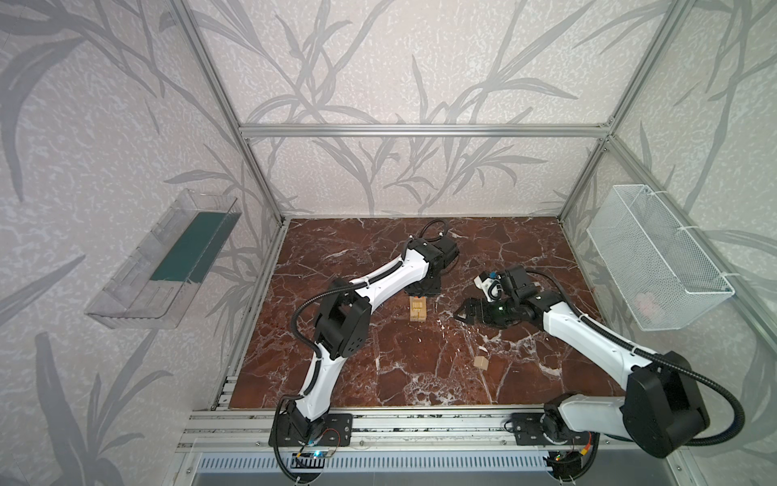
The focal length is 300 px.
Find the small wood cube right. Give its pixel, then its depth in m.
(481, 361), 0.850 m
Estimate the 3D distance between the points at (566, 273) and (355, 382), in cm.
80.4
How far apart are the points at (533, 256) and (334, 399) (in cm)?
82.7
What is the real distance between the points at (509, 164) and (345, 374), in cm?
90.2
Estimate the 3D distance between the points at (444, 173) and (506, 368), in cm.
69.8
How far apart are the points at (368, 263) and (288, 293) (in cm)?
29.0
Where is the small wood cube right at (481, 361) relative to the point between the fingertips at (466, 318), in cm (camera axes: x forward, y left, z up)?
0.7, -4.4, -12.7
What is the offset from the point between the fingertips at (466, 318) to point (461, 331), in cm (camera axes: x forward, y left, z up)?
8.4, -0.1, -6.1
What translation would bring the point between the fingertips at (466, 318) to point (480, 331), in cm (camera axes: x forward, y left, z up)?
8.4, -6.2, -6.3
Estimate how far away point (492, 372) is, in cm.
85.0
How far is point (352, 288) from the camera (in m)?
0.543
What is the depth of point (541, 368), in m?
0.857
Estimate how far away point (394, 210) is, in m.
1.265
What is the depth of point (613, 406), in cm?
50.4
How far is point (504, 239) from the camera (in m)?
1.178
